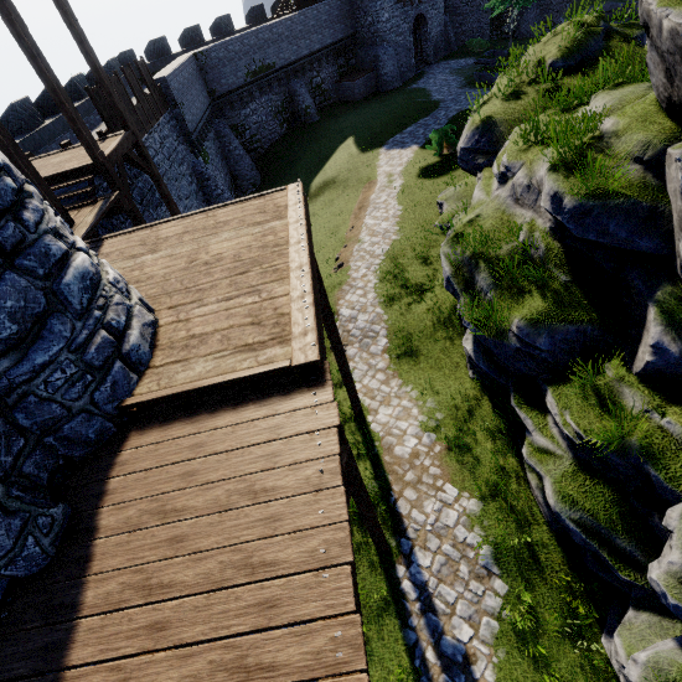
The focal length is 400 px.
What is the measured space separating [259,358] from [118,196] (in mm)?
8853

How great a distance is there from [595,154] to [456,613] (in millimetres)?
8879

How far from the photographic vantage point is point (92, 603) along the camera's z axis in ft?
10.1

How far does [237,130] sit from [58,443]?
102 ft

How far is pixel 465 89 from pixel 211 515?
112 ft

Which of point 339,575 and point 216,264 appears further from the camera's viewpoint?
point 216,264

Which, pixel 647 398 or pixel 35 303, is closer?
pixel 35 303

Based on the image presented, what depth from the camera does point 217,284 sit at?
5.94 m

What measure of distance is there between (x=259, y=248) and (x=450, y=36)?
150ft

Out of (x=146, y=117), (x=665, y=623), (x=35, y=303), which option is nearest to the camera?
(x=35, y=303)

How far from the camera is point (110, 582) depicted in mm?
3170

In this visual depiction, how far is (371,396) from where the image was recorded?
1145 cm

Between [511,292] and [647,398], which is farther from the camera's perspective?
[511,292]

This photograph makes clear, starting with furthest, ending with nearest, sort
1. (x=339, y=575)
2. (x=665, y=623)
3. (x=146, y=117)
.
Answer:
(x=146, y=117) → (x=665, y=623) → (x=339, y=575)

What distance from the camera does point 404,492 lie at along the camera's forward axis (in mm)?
8835

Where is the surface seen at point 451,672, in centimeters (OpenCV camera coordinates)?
(192, 573, 664)

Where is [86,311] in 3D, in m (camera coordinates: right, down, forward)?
(-2.90, -0.33, 4.56)

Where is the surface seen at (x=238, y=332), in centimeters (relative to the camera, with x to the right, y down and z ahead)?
(-127, -9, 495)

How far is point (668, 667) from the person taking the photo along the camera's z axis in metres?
4.76

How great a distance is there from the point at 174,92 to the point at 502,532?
2357 cm

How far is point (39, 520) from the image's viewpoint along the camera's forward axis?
348 cm

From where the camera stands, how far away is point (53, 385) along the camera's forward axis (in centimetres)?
397

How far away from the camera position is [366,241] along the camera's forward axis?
17186mm
